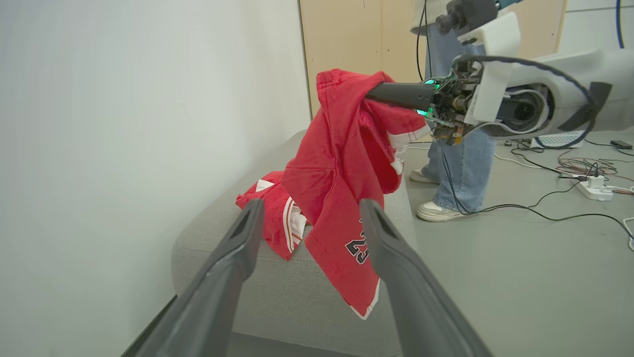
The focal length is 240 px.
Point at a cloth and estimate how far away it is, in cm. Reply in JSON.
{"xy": [344, 169], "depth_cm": 26.2}
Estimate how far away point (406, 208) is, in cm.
64.1
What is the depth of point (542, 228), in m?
0.979
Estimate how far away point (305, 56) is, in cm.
214.8
